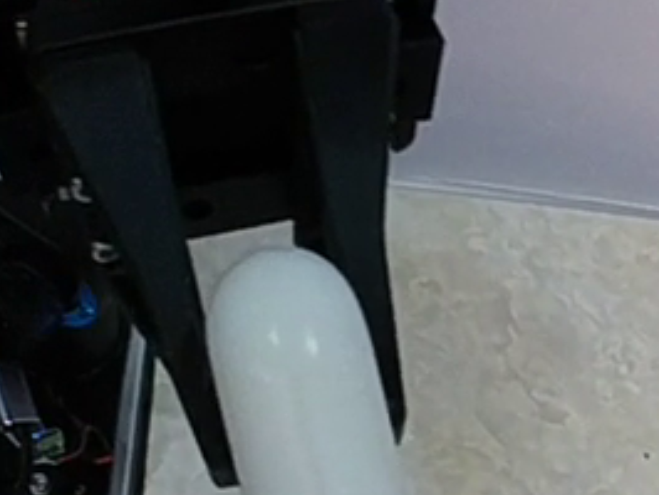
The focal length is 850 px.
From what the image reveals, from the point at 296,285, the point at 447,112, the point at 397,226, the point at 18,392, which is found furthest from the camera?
the point at 447,112

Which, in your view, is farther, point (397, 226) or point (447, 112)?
point (447, 112)

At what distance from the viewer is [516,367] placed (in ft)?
1.67

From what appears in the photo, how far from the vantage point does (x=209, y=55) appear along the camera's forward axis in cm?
15.8

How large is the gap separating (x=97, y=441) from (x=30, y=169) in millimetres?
267

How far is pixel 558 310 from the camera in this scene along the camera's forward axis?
21.45 inches

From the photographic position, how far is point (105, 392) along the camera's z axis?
0.44m

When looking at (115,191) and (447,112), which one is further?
(447,112)

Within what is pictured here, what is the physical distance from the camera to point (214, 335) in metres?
0.12

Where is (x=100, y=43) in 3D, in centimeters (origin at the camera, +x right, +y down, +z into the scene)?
(-4.2, -3.8, 14.9)

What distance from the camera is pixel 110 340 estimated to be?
1.430 feet

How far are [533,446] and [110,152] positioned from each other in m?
0.39

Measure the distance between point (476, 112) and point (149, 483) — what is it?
35.8cm

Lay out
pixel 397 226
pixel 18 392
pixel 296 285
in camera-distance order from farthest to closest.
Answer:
pixel 397 226
pixel 18 392
pixel 296 285

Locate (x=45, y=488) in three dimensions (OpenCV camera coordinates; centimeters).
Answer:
(-14.5, 11.9, 40.0)

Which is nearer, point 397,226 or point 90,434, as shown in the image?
point 90,434

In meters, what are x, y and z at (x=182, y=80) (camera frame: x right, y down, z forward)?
(-0.029, -0.032, 0.160)

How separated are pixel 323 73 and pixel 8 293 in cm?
25.2

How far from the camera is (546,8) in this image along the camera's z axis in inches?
21.47

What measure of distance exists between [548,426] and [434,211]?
177mm

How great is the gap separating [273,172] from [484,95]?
1.461ft

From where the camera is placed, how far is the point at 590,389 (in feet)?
1.67

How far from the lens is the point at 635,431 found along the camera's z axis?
490 millimetres
